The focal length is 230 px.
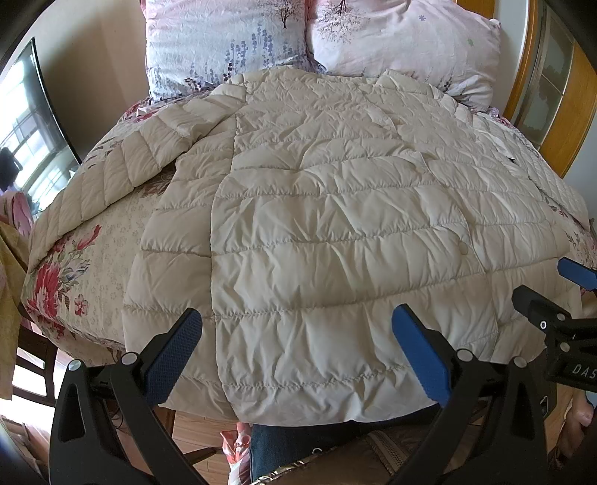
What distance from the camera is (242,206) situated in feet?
0.561

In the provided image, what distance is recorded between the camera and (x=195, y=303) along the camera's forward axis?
0.453 feet

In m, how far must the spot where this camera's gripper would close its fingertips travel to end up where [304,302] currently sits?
0.005

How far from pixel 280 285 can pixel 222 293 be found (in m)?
0.040

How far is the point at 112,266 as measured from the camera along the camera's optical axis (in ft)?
0.574

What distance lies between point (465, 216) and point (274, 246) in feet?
0.543

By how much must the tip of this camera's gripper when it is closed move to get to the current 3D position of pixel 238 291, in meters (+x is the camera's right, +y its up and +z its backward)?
(-0.037, 0.004, -0.011)

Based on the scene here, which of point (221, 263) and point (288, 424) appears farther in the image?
point (221, 263)

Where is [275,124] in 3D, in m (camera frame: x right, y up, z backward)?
(-0.027, 0.148, -0.260)

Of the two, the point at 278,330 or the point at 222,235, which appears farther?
the point at 222,235

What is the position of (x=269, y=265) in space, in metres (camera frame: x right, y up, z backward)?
(-0.018, -0.015, -0.145)

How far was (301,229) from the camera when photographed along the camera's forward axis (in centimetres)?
15.7

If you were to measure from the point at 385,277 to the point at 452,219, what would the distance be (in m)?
0.082

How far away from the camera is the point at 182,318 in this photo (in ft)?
0.296

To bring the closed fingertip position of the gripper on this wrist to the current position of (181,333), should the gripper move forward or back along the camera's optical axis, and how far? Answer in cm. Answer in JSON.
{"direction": "back", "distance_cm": 4.6}

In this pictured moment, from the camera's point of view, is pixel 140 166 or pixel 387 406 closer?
pixel 387 406

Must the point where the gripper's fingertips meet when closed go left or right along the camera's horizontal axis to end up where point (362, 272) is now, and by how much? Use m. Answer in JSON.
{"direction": "right", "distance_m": 0.041}

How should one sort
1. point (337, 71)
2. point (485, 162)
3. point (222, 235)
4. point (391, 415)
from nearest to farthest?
point (391, 415) < point (222, 235) < point (485, 162) < point (337, 71)

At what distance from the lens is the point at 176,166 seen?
225 mm

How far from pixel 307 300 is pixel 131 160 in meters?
0.299

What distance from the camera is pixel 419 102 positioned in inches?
13.36

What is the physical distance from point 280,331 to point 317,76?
455 mm

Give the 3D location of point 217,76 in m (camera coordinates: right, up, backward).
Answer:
(-0.175, 0.361, -0.384)

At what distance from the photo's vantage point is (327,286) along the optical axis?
0.136 meters

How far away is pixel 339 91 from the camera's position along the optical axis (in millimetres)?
329

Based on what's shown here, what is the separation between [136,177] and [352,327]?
0.280m

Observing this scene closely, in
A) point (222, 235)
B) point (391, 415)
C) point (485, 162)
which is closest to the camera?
point (391, 415)
